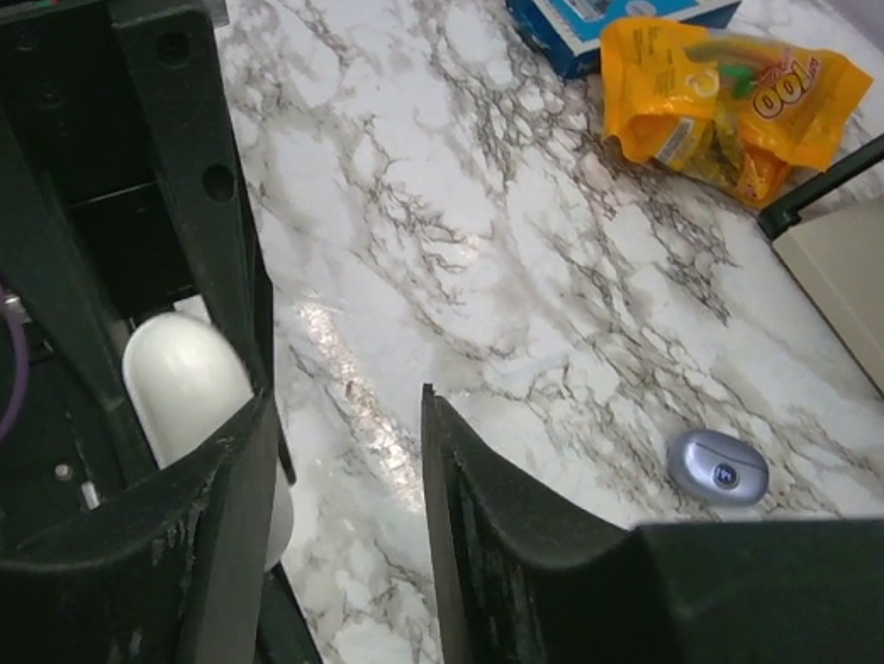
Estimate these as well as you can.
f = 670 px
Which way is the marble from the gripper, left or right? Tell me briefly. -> It's right for the marble.
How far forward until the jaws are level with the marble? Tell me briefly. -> About 12 inches.
